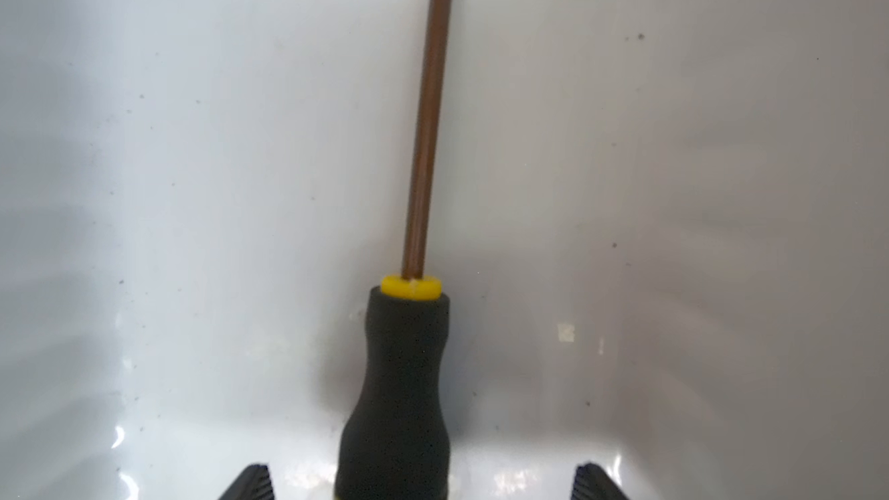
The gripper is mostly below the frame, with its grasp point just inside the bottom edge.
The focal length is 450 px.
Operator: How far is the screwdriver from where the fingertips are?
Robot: 1.2 cm
